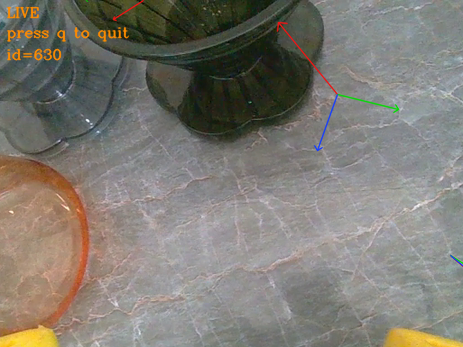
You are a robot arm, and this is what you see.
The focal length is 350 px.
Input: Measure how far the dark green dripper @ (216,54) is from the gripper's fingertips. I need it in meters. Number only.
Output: 0.093
